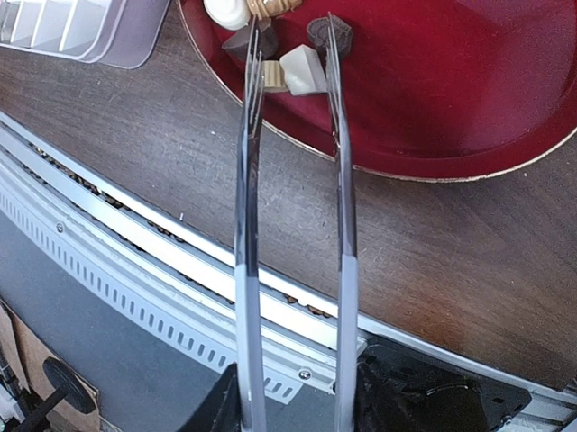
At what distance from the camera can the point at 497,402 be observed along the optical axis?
20.9 centimetres

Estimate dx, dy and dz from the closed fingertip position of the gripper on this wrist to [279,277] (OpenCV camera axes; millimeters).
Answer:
(-12, -8, 128)

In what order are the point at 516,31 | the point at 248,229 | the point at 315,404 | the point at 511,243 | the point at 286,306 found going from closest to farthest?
1. the point at 248,229
2. the point at 516,31
3. the point at 511,243
4. the point at 286,306
5. the point at 315,404

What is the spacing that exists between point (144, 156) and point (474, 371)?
328 mm

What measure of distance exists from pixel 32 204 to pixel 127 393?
266 millimetres

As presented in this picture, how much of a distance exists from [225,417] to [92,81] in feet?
0.874

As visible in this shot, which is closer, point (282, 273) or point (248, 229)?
point (248, 229)

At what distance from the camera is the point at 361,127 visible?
17.6 centimetres

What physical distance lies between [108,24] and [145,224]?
15.8 centimetres

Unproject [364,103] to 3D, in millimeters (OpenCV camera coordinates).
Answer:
(43, -66, 172)

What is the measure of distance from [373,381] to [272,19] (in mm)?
195

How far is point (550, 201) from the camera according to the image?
0.162 metres

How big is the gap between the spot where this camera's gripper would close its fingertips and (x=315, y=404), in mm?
200

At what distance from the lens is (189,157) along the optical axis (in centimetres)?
20.8

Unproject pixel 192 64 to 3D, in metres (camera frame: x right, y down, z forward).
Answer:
(-0.070, -0.104, 0.188)

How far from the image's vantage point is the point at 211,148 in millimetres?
202

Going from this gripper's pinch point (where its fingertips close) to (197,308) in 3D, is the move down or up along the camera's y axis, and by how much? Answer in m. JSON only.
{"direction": "down", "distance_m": 0.025}

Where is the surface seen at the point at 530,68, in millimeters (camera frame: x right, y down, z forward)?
(152, -93, 139)

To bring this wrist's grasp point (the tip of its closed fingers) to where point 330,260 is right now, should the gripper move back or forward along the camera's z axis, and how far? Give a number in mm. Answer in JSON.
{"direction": "forward", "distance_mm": 116}

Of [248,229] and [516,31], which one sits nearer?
[248,229]

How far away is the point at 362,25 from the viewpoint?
15.7 centimetres

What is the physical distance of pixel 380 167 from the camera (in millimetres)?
163

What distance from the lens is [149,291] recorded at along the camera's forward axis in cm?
24.8

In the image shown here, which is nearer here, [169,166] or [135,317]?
[169,166]

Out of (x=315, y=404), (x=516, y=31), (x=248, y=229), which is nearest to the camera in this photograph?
(x=248, y=229)

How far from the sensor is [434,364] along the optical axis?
209 mm

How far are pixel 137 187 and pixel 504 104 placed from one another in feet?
0.890
